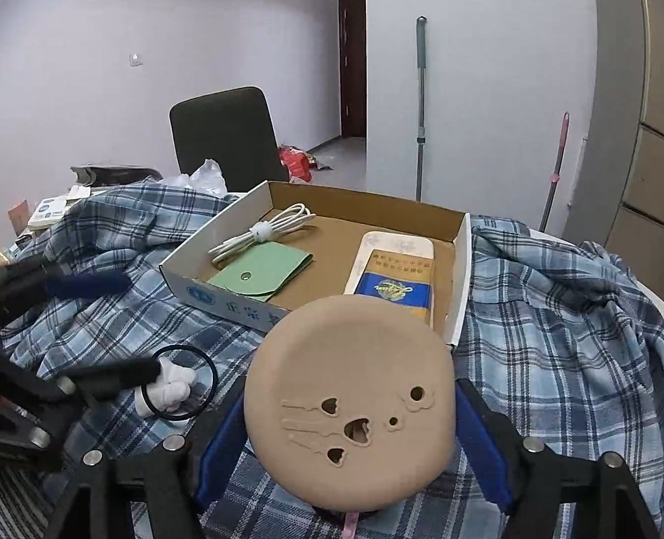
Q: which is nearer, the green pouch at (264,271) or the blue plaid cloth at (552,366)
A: the blue plaid cloth
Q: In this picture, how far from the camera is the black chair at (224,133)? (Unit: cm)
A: 94.3 centimetres
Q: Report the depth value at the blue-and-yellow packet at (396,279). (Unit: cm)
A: 22.4 centimetres
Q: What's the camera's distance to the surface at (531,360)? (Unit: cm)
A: 18.5 centimetres
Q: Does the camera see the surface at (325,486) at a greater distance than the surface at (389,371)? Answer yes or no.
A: no
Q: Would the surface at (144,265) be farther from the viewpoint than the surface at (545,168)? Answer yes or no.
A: no
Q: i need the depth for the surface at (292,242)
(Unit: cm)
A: 32.4 centimetres
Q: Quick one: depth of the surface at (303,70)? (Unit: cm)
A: 276.8 centimetres
